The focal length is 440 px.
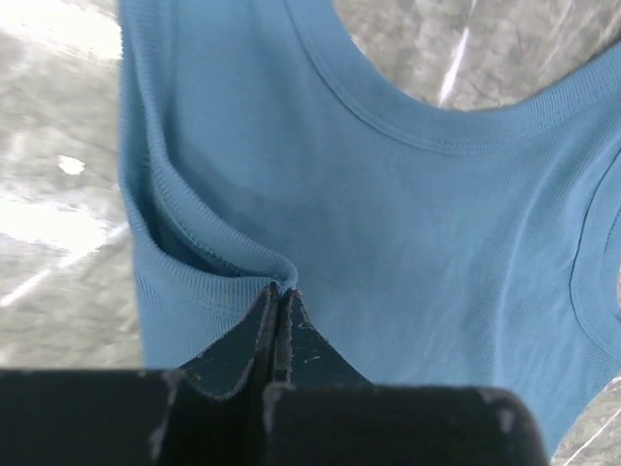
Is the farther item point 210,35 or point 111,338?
point 111,338

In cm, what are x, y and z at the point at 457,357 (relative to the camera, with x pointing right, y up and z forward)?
(8.6, -7.2, 25.3)

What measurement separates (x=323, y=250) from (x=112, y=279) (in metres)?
0.095

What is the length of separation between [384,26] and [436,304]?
0.141 metres

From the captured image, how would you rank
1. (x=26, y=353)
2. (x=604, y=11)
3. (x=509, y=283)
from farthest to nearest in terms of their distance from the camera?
(x=509, y=283), (x=604, y=11), (x=26, y=353)

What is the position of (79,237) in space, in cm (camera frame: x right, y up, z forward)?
(-9.4, -0.2, 17.6)

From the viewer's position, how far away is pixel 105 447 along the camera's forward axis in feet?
0.097

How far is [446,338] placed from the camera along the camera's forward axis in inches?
9.73

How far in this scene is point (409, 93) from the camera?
0.637 feet

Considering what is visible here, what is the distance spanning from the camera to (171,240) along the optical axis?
0.180 metres

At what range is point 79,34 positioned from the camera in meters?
0.154

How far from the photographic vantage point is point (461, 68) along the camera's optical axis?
19.7 centimetres

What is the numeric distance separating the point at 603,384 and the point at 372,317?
19.1cm

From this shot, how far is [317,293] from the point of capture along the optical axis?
0.702 ft

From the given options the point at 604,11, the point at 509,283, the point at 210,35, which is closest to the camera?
the point at 210,35

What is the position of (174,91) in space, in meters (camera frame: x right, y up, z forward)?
(-0.052, 0.054, 0.168)

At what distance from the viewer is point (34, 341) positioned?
0.184m

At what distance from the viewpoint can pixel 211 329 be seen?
172 mm

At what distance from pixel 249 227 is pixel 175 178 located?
0.129 feet

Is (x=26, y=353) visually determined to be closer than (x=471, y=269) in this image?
Yes

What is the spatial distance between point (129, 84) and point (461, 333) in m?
0.209

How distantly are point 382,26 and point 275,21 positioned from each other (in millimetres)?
45
